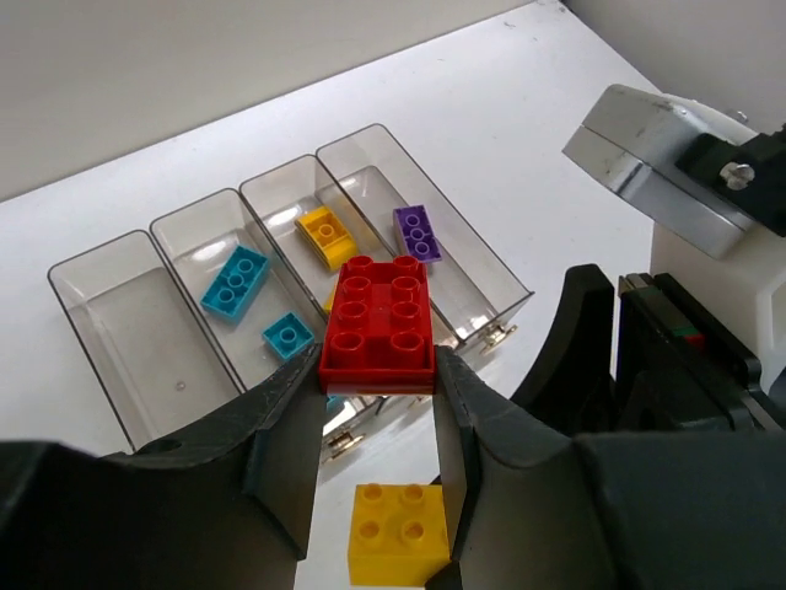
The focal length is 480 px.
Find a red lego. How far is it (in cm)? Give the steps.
Pixel: (377, 323)
Edge pixels: (327, 325), (431, 325)
Size in pixels = 431 - 327 = 104 px
Real size ~ 3.1 cm
Distance from the camera = focal length * real size / size in pixels = 480 * 3.1 / 104 = 14.3 cm
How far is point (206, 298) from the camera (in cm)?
40.4
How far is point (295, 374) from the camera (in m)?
0.115
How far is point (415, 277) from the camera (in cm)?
17.1
